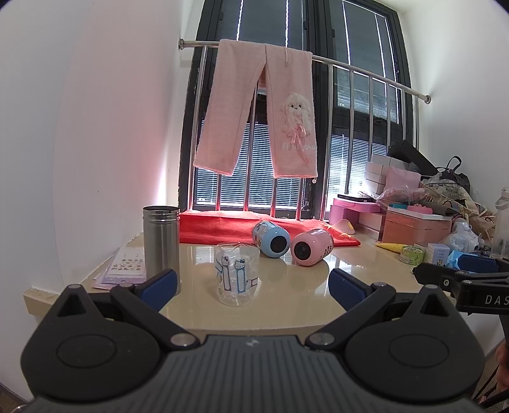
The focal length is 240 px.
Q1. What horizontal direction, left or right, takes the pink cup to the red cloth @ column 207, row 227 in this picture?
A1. Left.

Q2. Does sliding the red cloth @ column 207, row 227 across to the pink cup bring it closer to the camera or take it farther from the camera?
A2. Closer.

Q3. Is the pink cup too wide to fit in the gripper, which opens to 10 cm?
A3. No.

